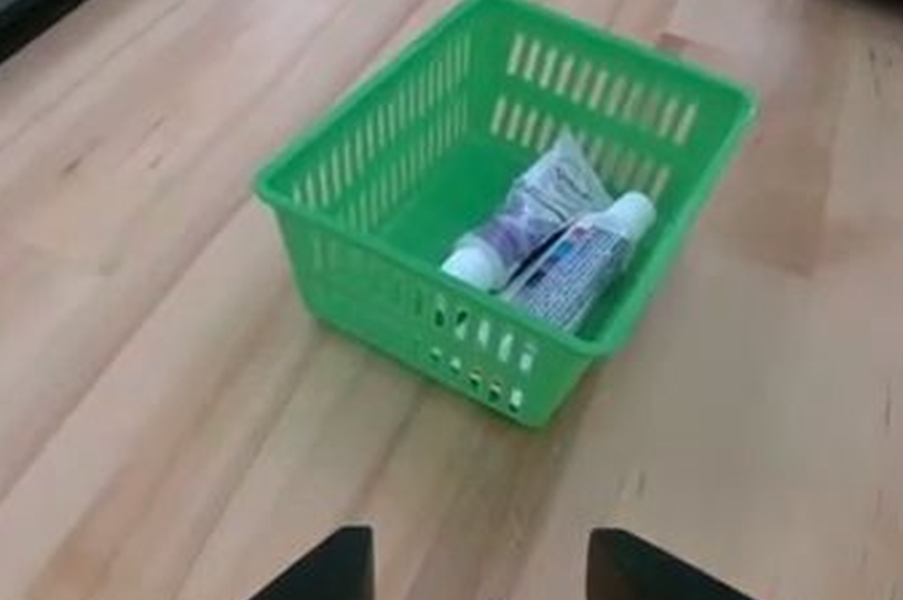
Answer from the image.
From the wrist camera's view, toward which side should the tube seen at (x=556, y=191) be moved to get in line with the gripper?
left

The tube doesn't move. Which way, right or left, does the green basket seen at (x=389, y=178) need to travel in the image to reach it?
right

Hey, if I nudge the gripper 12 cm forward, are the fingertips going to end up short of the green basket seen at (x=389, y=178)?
Yes

